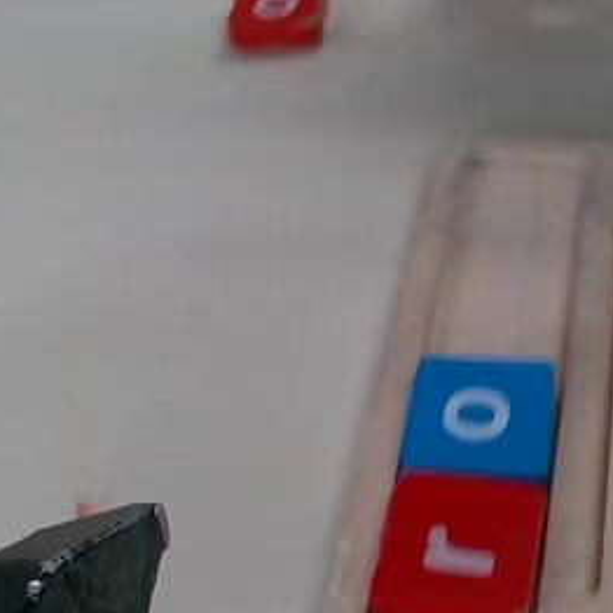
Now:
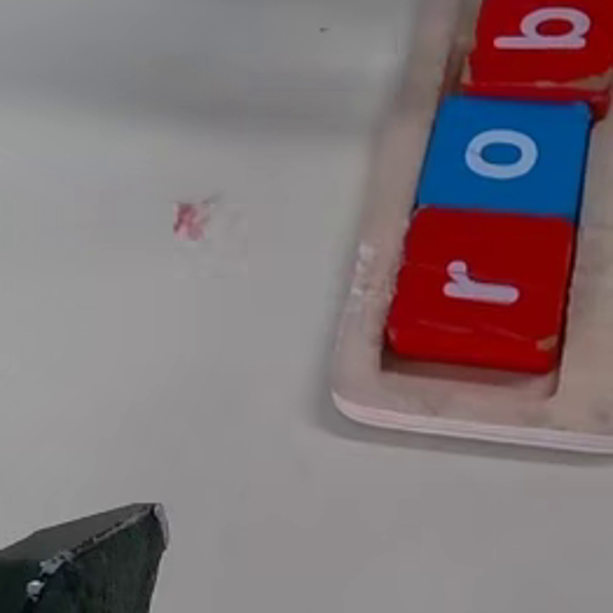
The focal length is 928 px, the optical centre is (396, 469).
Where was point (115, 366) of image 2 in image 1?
out of view
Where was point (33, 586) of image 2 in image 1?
on the gripper
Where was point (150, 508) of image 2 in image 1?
on the gripper
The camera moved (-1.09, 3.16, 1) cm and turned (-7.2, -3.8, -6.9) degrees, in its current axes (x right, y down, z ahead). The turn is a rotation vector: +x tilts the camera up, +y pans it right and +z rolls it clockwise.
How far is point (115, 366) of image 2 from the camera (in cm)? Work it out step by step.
In image 1: out of view, so can't triangulate
Depth ~ 16.7 cm
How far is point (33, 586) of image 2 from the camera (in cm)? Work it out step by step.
In image 1: it moves with the camera, so can't triangulate
Depth ~ 7.2 cm
